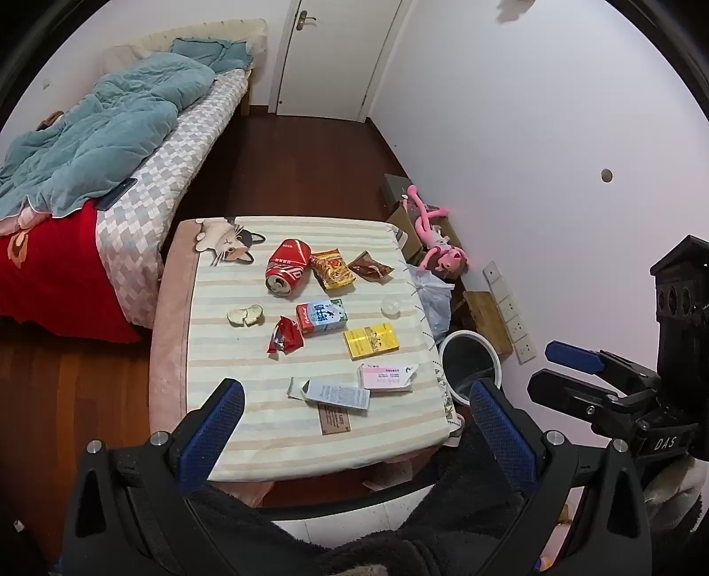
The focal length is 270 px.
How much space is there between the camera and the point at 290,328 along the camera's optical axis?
461 mm

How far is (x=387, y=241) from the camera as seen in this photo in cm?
69.1

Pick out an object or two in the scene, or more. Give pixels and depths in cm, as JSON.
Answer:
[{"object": "can", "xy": [288, 266], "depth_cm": 50.4}]

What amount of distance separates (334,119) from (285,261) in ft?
7.456

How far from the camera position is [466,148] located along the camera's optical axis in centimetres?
109.9

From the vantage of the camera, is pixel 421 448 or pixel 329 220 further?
pixel 329 220

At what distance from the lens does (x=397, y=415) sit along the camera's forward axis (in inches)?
18.12

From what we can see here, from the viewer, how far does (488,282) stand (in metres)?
1.075

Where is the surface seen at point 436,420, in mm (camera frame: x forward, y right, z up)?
(472, 156, -228)

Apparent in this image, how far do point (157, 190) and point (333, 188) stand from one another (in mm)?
1108

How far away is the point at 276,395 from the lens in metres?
0.422

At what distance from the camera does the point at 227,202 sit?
47.26 inches

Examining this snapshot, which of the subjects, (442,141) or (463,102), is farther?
(442,141)

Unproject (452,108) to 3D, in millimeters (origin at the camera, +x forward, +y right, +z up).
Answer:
(1128, 526, 1035)

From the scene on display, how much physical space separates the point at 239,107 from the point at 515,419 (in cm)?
261.2

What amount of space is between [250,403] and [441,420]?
352 millimetres

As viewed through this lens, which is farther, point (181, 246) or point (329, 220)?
point (329, 220)

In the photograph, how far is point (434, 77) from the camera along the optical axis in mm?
1193
